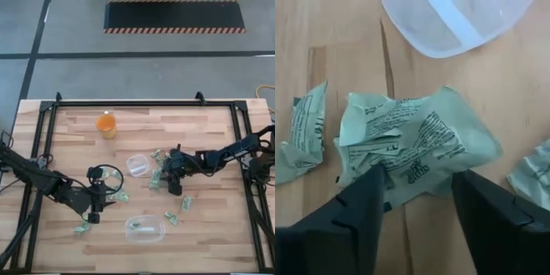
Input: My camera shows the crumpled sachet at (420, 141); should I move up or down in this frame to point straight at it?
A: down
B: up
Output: B
